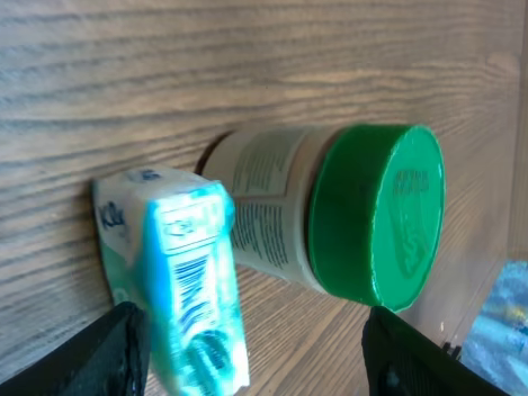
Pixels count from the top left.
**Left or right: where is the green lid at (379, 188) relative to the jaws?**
right

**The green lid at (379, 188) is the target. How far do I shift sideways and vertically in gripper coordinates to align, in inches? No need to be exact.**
1 in right; 1 in up

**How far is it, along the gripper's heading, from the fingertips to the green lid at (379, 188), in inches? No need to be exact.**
1 in

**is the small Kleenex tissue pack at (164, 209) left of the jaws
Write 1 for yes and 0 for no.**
1

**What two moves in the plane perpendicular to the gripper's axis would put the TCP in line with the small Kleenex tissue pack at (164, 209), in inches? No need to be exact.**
1 in left; 1 in up

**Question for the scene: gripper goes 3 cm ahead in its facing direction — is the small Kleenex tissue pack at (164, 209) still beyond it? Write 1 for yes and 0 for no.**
0

